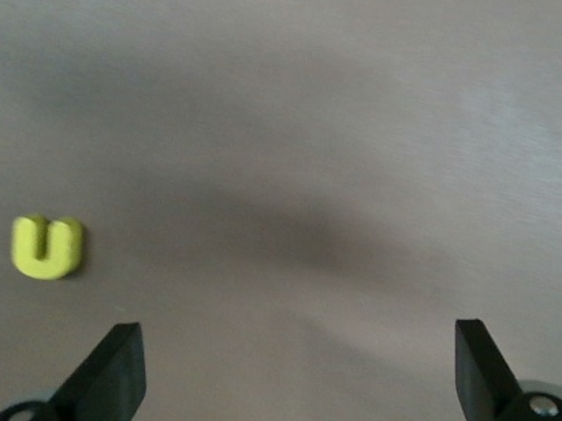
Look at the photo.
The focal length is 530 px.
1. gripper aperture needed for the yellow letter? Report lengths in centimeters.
2.8
